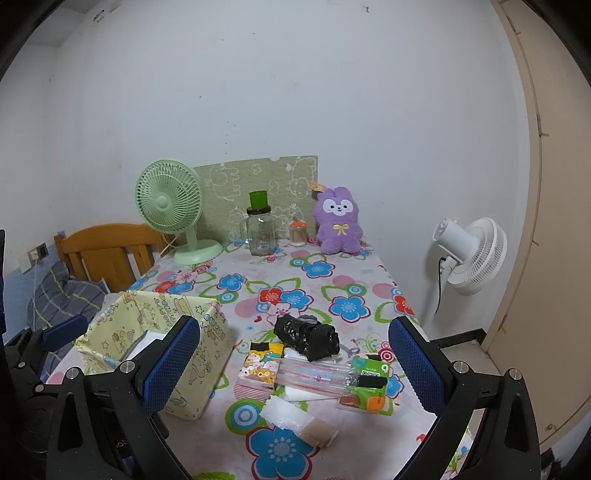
depth at the soft packets at 314,369	254mm
depth at the spot at 231,421	221mm
depth at the tabletop at 332,284	516mm
depth at the spot at 291,243	745mm
